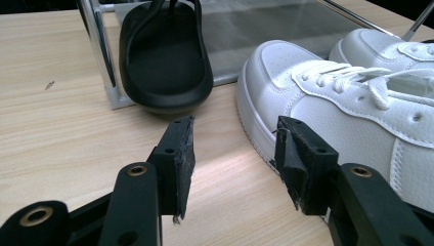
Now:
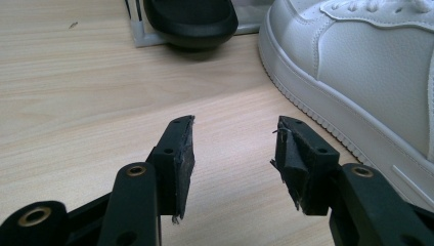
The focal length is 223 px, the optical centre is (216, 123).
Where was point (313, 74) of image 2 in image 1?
hidden
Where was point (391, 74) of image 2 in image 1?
[358, 163]
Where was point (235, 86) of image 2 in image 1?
[213, 151]
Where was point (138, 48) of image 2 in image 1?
[114, 110]
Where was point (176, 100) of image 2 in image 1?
hidden
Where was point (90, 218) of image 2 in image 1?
on the gripper
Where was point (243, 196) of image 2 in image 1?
out of view
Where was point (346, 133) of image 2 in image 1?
hidden
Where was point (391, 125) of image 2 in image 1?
hidden
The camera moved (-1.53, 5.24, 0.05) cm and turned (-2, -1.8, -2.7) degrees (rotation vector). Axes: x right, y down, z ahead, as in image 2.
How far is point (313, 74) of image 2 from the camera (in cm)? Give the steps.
Match in image 1: hidden, so can't triangulate
Estimated depth ≈ 17.3 cm
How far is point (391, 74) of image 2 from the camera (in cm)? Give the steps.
Match in image 1: (358, 163)
Lens distortion: small
Corrected for the turn = (358, 163) rotated by (2, 1.8, 2.7) degrees = (365, 163)
Shift in y = 163 − 74 = 89 px
Pixels from centre = 163 − 123 = 40 px
Depth = (focal length × move down − pixels from centre × move ahead) / shift = (223 × 5.24 − 40 × 0.05) / 89 = (1168.52 − 2) / 89 = 1166.52 / 89 = 13.1 cm
